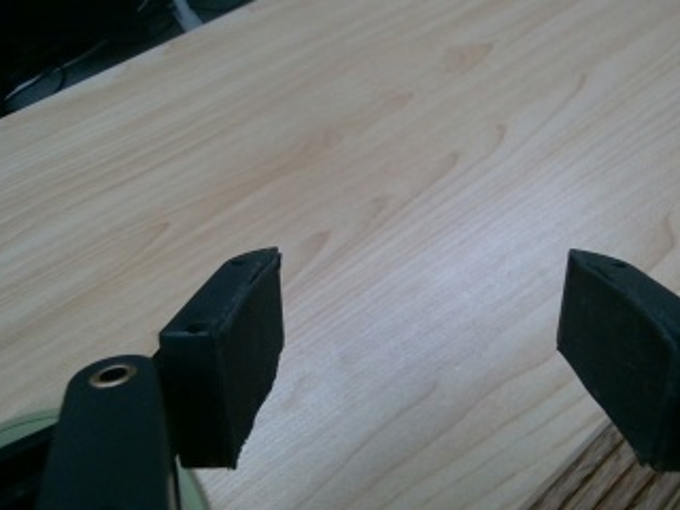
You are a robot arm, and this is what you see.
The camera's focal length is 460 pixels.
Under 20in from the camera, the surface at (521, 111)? yes
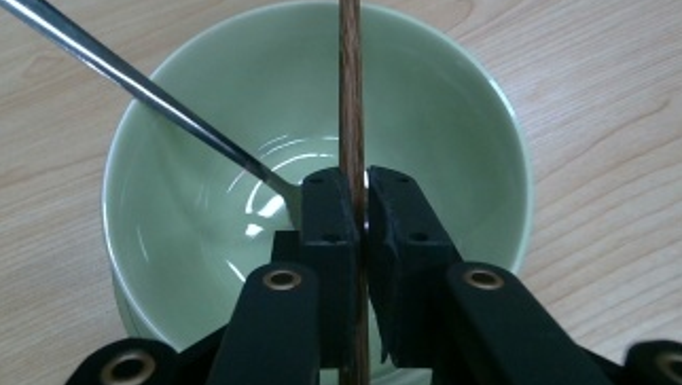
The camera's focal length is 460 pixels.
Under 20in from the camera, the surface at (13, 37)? yes
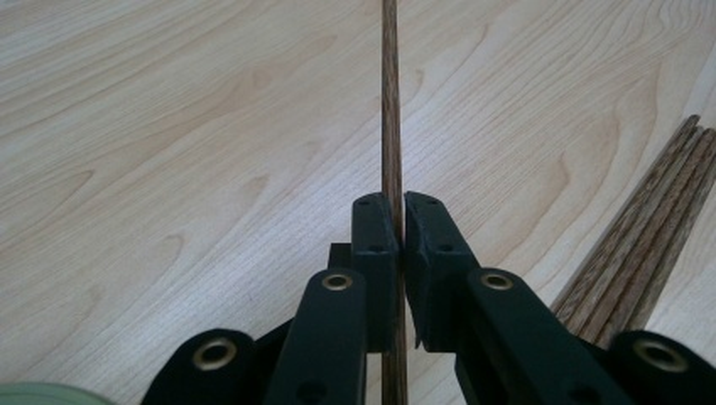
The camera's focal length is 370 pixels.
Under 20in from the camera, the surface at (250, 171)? yes
